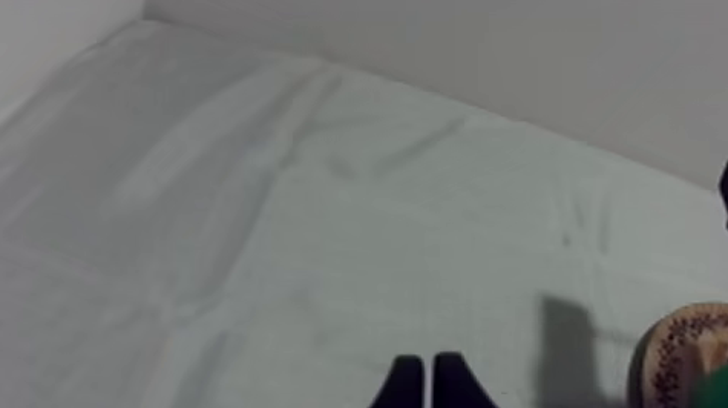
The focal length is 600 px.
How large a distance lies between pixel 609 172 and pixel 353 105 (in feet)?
0.997

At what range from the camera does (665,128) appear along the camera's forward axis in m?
0.669

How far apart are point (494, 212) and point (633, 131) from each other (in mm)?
285

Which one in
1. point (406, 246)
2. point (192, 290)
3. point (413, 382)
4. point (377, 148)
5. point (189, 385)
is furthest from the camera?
point (377, 148)

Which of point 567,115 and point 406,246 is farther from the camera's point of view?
point 567,115

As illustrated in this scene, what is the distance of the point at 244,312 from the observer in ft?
1.195

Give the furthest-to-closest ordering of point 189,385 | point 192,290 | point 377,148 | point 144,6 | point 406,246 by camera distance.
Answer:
point 144,6 → point 377,148 → point 406,246 → point 192,290 → point 189,385

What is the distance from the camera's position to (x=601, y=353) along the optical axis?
416mm

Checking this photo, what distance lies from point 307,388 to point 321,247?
4.86 inches

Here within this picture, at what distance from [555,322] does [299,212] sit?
0.213 m

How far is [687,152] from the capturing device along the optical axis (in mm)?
684

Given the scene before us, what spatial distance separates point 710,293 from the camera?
0.520 meters

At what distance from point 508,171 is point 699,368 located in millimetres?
273

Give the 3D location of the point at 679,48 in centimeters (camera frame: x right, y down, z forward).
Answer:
(36.9, -19.0, 61.4)

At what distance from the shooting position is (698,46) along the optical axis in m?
0.609

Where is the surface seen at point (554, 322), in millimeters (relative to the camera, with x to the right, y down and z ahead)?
(144, 90, 429)

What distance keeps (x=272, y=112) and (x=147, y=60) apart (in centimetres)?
15.7

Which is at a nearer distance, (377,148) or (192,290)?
(192,290)

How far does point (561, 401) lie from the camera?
0.371 metres

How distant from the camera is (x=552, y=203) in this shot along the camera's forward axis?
566mm

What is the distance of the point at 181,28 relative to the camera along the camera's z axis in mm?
665

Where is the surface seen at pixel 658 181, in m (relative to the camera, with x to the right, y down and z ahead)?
(0.362, -0.031, 0.669)

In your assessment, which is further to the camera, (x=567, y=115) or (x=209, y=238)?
(x=567, y=115)
